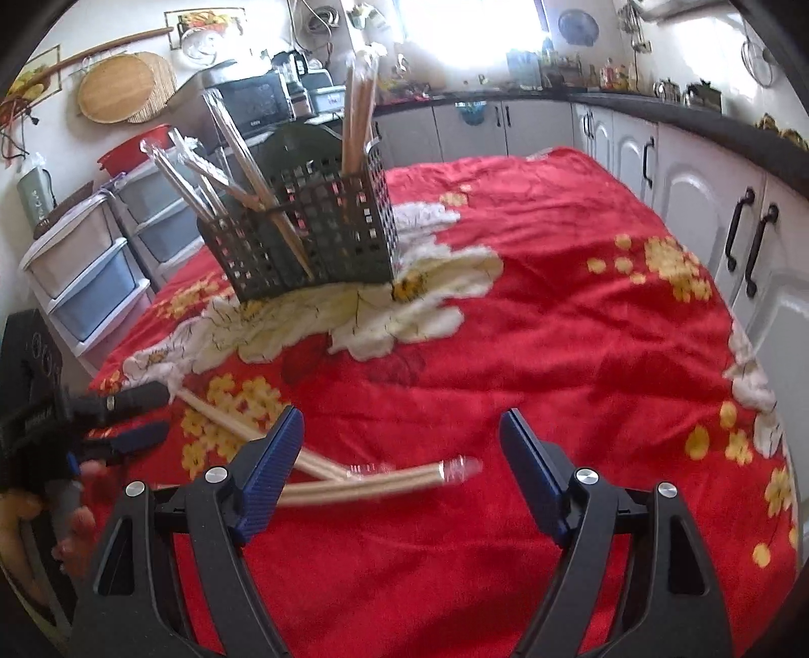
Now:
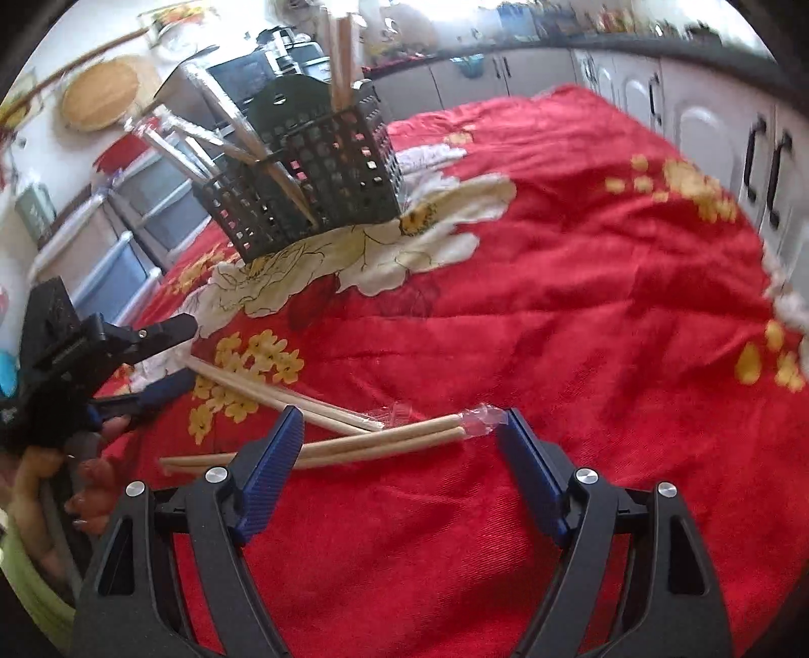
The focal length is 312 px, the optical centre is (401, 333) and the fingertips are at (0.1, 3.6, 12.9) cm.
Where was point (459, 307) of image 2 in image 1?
[441, 381]
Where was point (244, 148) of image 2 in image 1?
[252, 192]
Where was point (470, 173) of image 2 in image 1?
[462, 242]
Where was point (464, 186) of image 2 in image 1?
[455, 258]
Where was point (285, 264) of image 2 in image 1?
[281, 313]
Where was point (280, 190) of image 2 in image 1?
[282, 239]
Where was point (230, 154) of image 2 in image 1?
[239, 198]
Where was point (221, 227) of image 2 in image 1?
[219, 262]
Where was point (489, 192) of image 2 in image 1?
[477, 266]
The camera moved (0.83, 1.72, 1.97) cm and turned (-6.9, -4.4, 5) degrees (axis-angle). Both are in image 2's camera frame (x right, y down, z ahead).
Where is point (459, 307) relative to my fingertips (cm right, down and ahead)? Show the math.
In image 1: (441, 381)
Lens distortion: small
With the camera's turn undone = (441, 381) rotated by (6.9, 4.4, -5) degrees = (468, 339)
Disparity in y = 339 - 307 = 32 px
Pixels from centre = 339 - 333 = 6 px
Depth = (focal length * move down - pixels from centre * move ahead) / disparity = (312 * 1.72 - 6 * 1.97) / 32 = (536.64 - 11.82) / 32 = 524.82 / 32 = 16.4 cm
Right of the camera = (x - centre x) * depth / focal length = (459 - 401) * 16.4 / 312 = 3.0 cm
Down from the camera = (y - centre y) * depth / focal length = (307 - 333) * 16.4 / 312 = -1.4 cm
From the fingertips = (right, down, depth) - fingertips = (3.0, -1.4, 16.4) - (0.1, 3.6, 12.9) = (2.9, -5.0, 3.5) cm
Would the fingertips close on that exact spot? no
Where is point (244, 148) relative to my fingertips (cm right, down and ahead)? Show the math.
In image 1: (252, 192)
Lens distortion: too large to triangulate
Depth by eye ~ 20.3 cm
Right of the camera ~ -13.2 cm
Down from the camera ~ -15.5 cm
From the fingertips = (right, down, depth) - fingertips = (-13.2, -15.5, 20.3) - (0.1, 3.6, 12.9) = (-13.3, -19.1, 7.4) cm
Would the fingertips close on that exact spot? no
